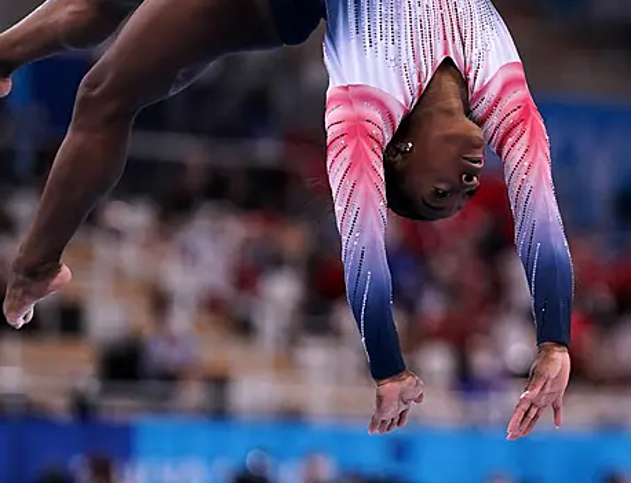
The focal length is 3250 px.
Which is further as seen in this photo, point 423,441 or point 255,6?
point 423,441

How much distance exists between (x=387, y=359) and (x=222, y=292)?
48.6 ft

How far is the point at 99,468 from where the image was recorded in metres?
17.9

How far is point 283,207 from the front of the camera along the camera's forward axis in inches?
939

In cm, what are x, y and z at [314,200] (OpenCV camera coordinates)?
(0, -12, 942)

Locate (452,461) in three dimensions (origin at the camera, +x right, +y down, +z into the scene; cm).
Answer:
(83, 133, 1961)

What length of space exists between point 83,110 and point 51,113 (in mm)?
13603

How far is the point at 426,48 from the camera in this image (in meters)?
8.49

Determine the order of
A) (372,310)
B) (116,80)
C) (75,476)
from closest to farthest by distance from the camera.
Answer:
(372,310)
(116,80)
(75,476)

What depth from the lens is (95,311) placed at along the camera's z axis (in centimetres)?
2108

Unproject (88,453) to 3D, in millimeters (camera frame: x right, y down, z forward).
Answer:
(-1269, 1188, 18196)

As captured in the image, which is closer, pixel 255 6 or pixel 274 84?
pixel 255 6

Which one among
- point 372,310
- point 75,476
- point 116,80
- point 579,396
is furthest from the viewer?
point 579,396

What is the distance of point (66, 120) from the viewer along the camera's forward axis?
919 inches

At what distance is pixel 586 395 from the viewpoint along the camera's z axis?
2264cm

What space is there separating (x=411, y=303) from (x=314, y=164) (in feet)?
4.18

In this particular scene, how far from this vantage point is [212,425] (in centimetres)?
1876

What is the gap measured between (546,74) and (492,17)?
70.9ft

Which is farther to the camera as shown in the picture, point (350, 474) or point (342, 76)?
point (350, 474)

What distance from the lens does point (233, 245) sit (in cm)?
2266

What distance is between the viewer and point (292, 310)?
74.1 ft

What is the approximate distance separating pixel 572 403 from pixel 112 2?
12.9 m

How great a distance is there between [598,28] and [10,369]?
13.0 meters
